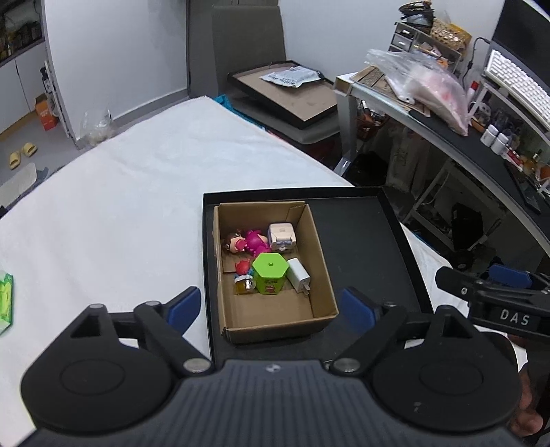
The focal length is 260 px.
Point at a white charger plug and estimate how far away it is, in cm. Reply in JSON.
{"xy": [298, 275], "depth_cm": 39.9}
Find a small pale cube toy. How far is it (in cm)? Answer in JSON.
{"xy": [282, 237], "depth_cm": 42.9}
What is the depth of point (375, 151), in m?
1.010
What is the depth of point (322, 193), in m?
0.545
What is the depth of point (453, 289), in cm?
13.7
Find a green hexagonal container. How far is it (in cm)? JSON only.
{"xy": [270, 277], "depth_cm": 37.9}
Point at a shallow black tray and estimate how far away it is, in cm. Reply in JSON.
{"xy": [395, 220], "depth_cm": 52.0}
